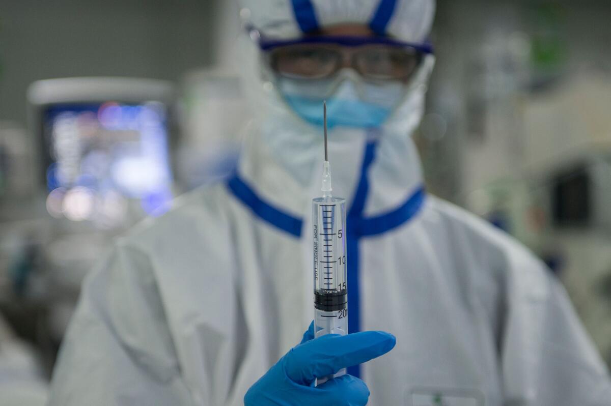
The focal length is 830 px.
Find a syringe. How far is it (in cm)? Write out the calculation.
Pixel: (329, 259)
Opposite edges: (324, 103), (326, 378)
Size in pixels = sqrt((326 - 324)^2 + (378 - 103)^2) = 275 px
Real size: about 19.9 cm
Depth = focal length * real size / size in pixels = 830 * 19.9 / 275 = 60.1 cm
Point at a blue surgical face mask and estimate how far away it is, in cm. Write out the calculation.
Pixel: (341, 101)
Opposite edges: (283, 96), (396, 105)
Size in pixels = sqrt((396 - 283)^2 + (105 - 96)^2) = 113 px
Real size: about 10.3 cm
Depth = focal length * real size / size in pixels = 830 * 10.3 / 113 = 75.7 cm
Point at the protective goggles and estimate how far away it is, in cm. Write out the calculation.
Pixel: (344, 57)
Opposite edges: (265, 57), (432, 52)
Size in pixels = sqrt((432 - 265)^2 + (57 - 52)^2) = 167 px
Real size: about 15.1 cm
Depth = focal length * real size / size in pixels = 830 * 15.1 / 167 = 75.0 cm
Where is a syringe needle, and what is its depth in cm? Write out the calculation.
Pixel: (325, 128)
Opposite edges: (324, 100), (326, 160)
Size in pixels = sqrt((326 - 324)^2 + (160 - 100)^2) = 60 px
Real size: about 4.4 cm
Depth = focal length * real size / size in pixels = 830 * 4.4 / 60 = 60.9 cm
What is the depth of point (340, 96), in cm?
72.6
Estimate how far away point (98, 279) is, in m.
0.745
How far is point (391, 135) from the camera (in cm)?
79.0
